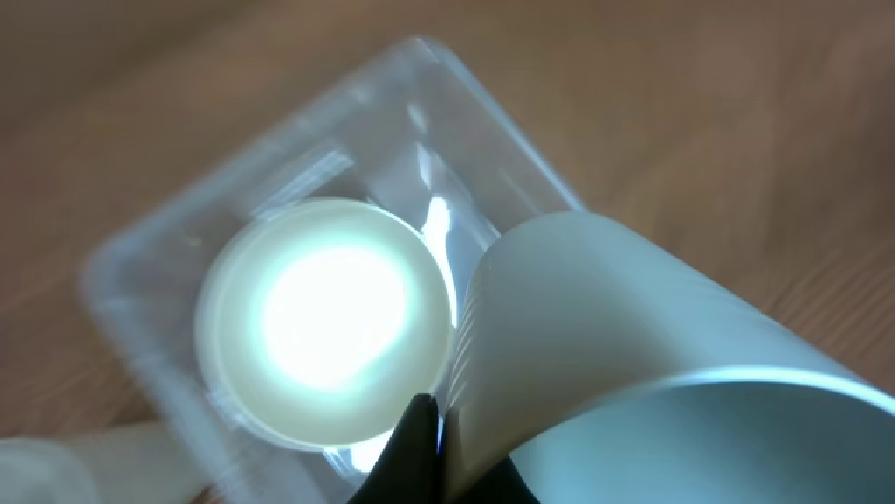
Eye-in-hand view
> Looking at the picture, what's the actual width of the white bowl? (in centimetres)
17.4 cm
